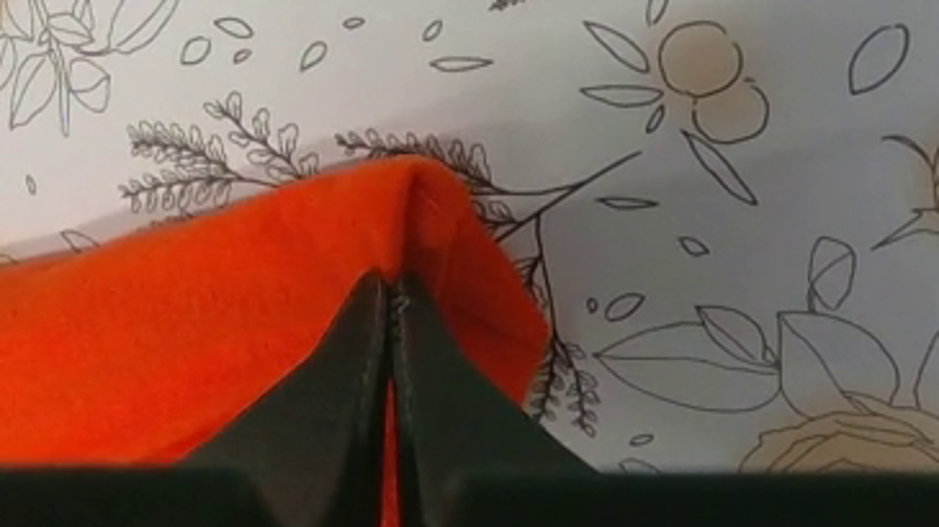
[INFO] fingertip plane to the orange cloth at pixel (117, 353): 0.4 inches
